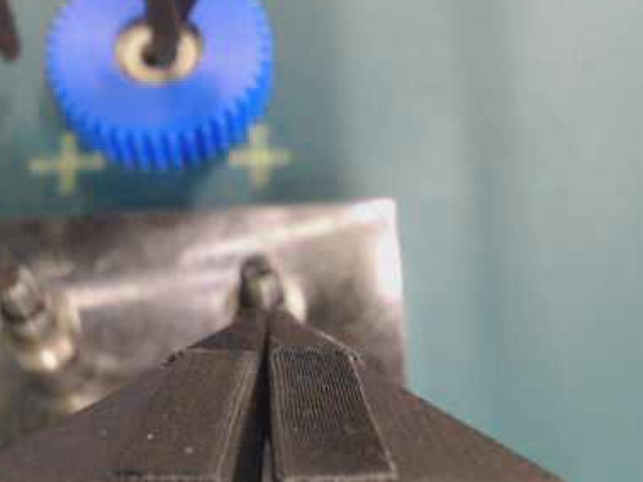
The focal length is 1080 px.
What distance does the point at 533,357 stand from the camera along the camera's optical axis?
0.34 m

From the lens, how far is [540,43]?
0.39 m

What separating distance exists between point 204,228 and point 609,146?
14.0 cm

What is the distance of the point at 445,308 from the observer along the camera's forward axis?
0.34 metres

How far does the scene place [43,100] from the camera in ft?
1.25

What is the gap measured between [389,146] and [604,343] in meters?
0.10

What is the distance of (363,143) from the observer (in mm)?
373

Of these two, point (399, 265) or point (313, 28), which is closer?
point (399, 265)

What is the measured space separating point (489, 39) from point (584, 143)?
0.05 m

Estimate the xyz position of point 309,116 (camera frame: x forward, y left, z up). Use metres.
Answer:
(0.378, 0.004, 0.043)

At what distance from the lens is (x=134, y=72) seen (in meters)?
0.36

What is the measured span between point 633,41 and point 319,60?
4.42 inches

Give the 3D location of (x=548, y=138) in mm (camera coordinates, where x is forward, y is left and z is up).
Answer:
(373, -78, 35)

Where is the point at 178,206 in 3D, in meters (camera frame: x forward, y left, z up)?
(0.361, 0.048, 0.012)

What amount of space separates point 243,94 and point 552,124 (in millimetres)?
107

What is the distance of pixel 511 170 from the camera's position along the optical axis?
1.205 feet

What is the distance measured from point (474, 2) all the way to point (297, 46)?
0.07 metres

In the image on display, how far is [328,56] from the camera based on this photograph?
390 millimetres

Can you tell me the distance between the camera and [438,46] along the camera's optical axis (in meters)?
0.39

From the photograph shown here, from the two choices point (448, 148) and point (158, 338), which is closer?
point (158, 338)
